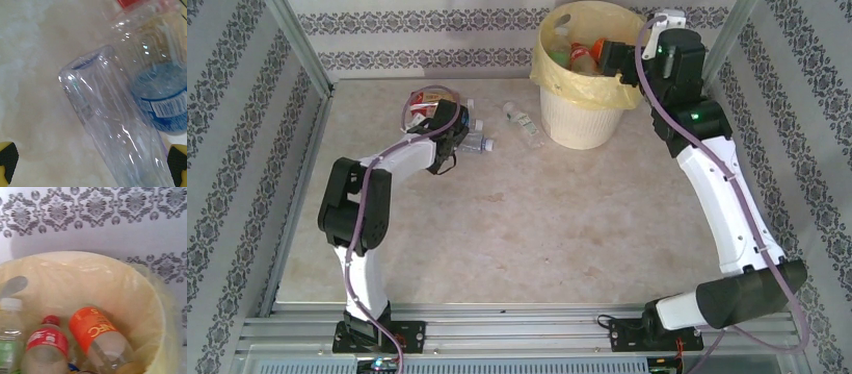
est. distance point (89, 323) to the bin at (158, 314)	120 millimeters
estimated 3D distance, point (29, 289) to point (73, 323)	89 millimeters
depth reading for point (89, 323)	374 millimeters
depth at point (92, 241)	451 millimeters
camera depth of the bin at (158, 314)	284 millimeters
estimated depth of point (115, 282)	372 millimeters
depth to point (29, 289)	409 millimeters
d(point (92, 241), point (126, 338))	178 millimeters
